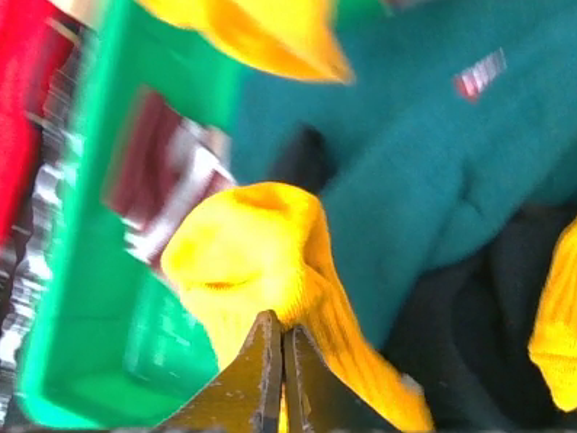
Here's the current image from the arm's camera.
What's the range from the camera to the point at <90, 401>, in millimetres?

The depth is 269 mm.

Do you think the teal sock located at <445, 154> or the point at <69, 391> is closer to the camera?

The teal sock located at <445, 154> is closer.

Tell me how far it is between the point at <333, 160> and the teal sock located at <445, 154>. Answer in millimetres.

My estimate is 60 mm.

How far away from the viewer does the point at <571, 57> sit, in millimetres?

It's roughly 181 mm from the lens.

